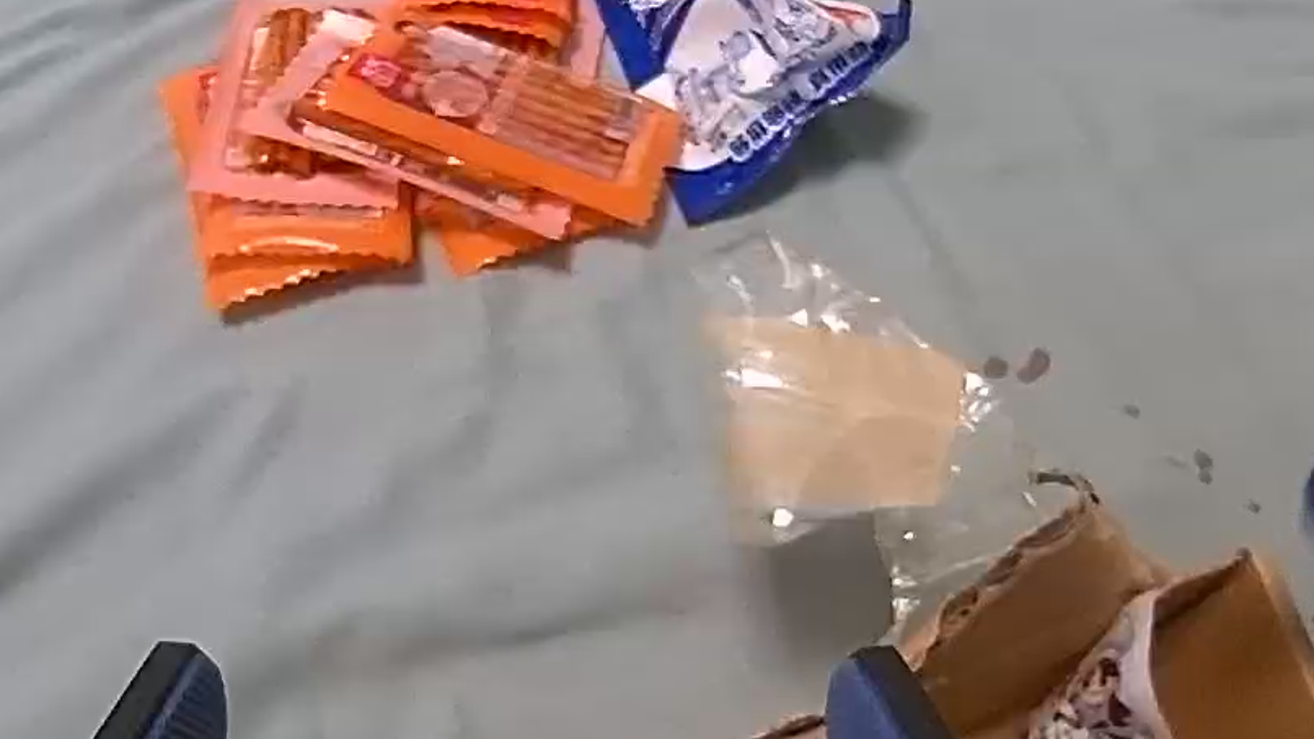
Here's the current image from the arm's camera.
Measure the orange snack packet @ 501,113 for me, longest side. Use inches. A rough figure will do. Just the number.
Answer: 4
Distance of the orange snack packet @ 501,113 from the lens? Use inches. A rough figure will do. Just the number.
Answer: 12
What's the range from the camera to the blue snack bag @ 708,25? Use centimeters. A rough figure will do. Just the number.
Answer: 33
